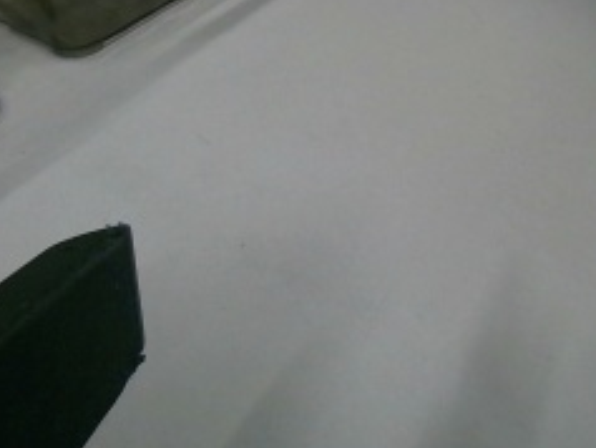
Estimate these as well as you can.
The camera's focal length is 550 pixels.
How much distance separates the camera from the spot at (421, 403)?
Looks like 135 mm.
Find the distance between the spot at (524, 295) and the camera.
The camera is 156 mm from the spot at (524, 295).
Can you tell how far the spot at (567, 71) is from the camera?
About 230 mm from the camera.
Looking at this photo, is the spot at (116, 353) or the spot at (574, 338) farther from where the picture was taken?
The spot at (574, 338).
